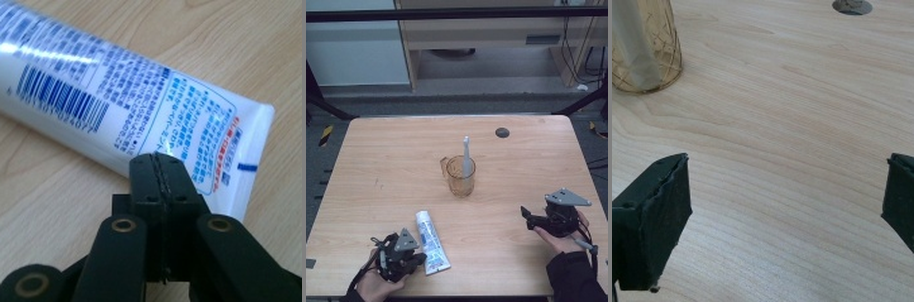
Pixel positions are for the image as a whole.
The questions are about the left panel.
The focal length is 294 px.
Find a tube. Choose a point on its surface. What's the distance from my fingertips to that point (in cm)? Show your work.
Where the fingertips would meet: at (147, 181), depth ≈ 11.4 cm
Tube: at (107, 94), depth ≈ 10.5 cm
Ahead = object depth - fingertip depth = 10.5 - 11.4 = -0.9 cm
Right of the fingertips ≈ -1.5 cm
Down from the fingertips ≈ -3.1 cm
Straight-line distance = sqrt(ahead^2 + right^2 + down^2) = sqrt((-0.9)^2 + (-1.5)^2 + (-3.1)^2) = 3.6 cm
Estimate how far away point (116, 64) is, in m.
0.107
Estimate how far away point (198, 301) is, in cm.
7.3
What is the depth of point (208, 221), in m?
0.072
